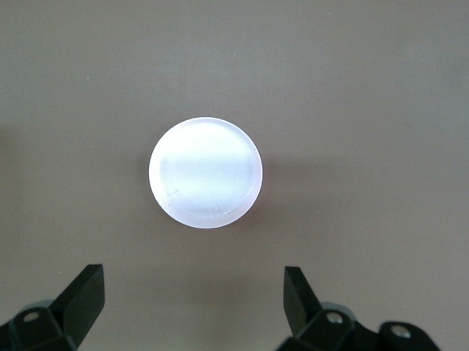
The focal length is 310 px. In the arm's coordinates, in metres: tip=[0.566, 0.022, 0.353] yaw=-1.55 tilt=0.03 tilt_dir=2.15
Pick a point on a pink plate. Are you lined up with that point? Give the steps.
Pink plate: at (206, 171)
Going straight down, the gripper lands at: (213, 170)
Offset right in the image ≈ -0.012 m
Offset up in the image ≈ -0.003 m
Image right, in the arm's axes = (cos(yaw), sin(yaw)) = (cos(-1.55), sin(-1.55)) = (0.021, -1.000)
Image up, in the arm's axes = (-sin(yaw), cos(yaw)) = (1.000, 0.021)
Move = offset right · image right + offset up · image up = -0.012 · (0.021, -1.000) + (-0.003) · (1.000, 0.021) = (-0.003, 0.012) m
Target = tip + move = (0.566, 0.022) + (-0.003, 0.012) = (0.563, 0.034) m
Length of the move = √((-0.003)² + 0.012²) = 0.012 m
Lined up (within 0.02 m)? 0.012 < 0.02, so yes
